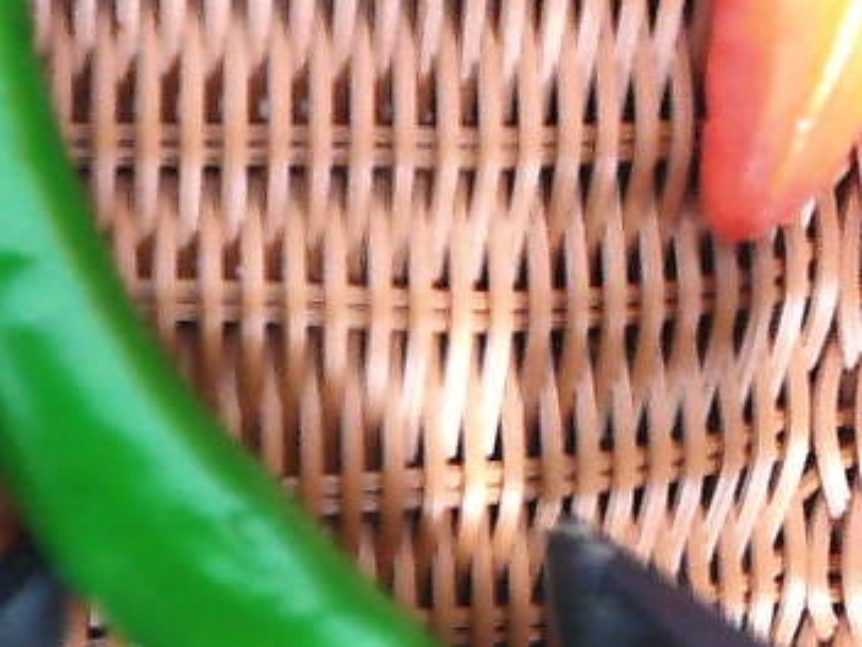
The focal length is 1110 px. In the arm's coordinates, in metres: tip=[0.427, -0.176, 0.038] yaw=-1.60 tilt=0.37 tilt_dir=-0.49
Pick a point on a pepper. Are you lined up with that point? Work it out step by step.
Pepper: at (96, 452)
Going straight down, the gripper lands at: (311, 555)
Error right in the image ~ -0.024 m
Error up in the image ~ 0.016 m
Image right, in the arm's axes = (cos(yaw), sin(yaw)) = (cos(-1.60), sin(-1.60)) = (-0.029, -1.000)
Image up, in the arm's axes = (-sin(yaw), cos(yaw)) = (1.000, -0.029)
Move = error right * image right + error up * image up = -0.024 * (-0.029, -1.000) + 0.016 * (1.000, -0.029) = (0.017, 0.024) m
New position = tip + move = (0.427, -0.176) + (0.017, 0.024) = (0.444, -0.152) m
Length of the move = sqrt(0.017**2 + 0.024**2) = 0.029 m
Lined up (within 0.02 m)? 0.029 >= 0.02, so no
